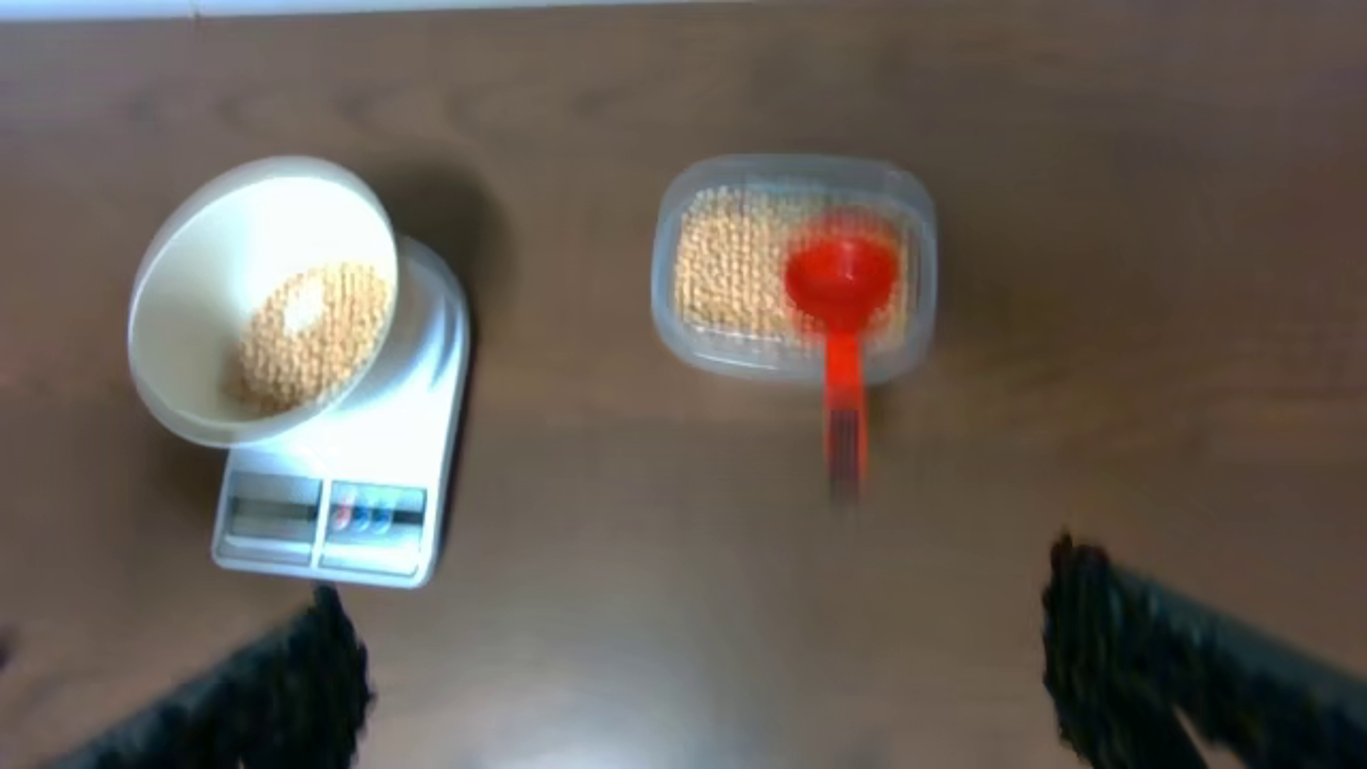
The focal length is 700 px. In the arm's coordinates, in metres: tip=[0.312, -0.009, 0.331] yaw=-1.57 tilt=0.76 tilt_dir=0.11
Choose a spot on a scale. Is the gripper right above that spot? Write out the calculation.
Scale: pixel (334, 490)
Spot straight below the gripper: (739, 618)
Offset right in the picture ≈ -0.257 m
Offset up in the picture ≈ 0.076 m
Picture right, in the arm's axes = (cos(yaw), sin(yaw)) = (cos(-1.57), sin(-1.57)) = (0.001, -1.000)
Picture up, in the arm's axes = (-sin(yaw), cos(yaw)) = (1.000, 0.001)
Move = offset right × picture right + offset up × picture up = -0.257 × (0.001, -1.000) + 0.076 × (1.000, 0.001) = (0.076, 0.257) m
Goal = tip + move = (0.312, -0.009) + (0.076, 0.257) = (0.388, 0.248) m
Length of the move = √(0.076² + 0.257²) = 0.268 m
Lined up (within 0.02 m)? 0.268 ≥ 0.02, so no
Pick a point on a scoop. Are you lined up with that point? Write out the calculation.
Scoop: pixel (842, 265)
Spot straight below the gripper: (739, 618)
Offset right in the picture ≈ 0.067 m
Offset up in the picture ≈ 0.198 m
Picture right, in the arm's axes = (cos(yaw), sin(yaw)) = (cos(-1.57), sin(-1.57)) = (0.001, -1.000)
Picture up, in the arm's axes = (-sin(yaw), cos(yaw)) = (1.000, 0.001)
Move = offset right × picture right + offset up × picture up = 0.067 × (0.001, -1.000) + 0.198 × (1.000, 0.001) = (0.198, -0.067) m
Goal = tip + move = (0.312, -0.009) + (0.198, -0.067) = (0.510, -0.076) m
Length of the move = √(0.198² + (-0.067)²) = 0.209 m
Lined up (within 0.02 m)? 0.209 ≥ 0.02, so no
